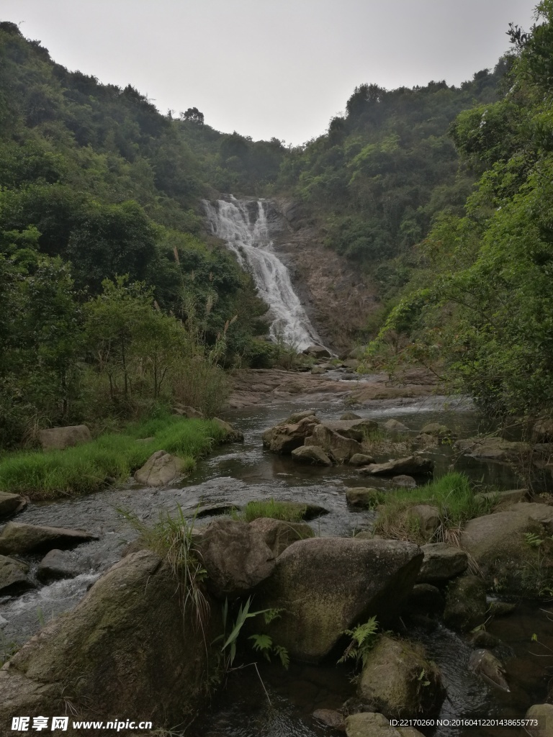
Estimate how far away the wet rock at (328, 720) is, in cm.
317.0
